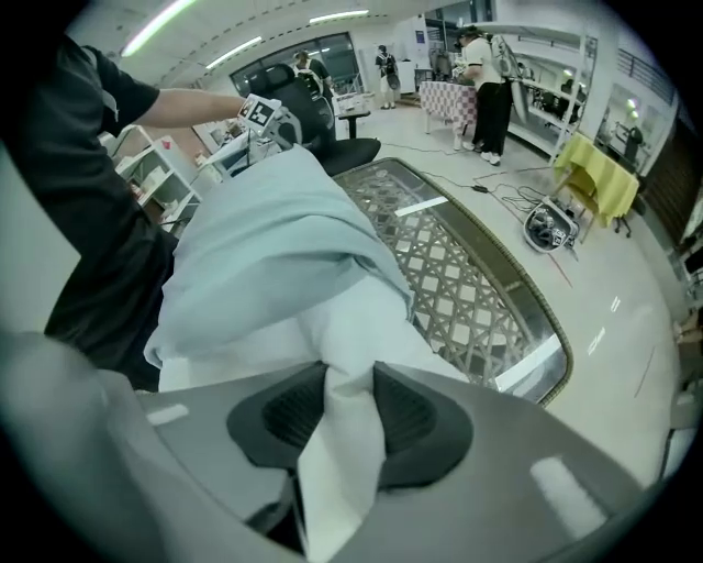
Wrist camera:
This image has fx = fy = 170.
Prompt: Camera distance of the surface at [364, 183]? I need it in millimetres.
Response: 398 mm

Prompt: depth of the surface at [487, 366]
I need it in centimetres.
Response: 16.5 cm

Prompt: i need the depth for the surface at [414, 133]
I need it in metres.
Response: 1.948 m

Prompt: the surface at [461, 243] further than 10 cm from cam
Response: Yes

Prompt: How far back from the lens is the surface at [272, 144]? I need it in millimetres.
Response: 1181 mm

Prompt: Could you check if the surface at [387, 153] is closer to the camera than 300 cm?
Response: Yes

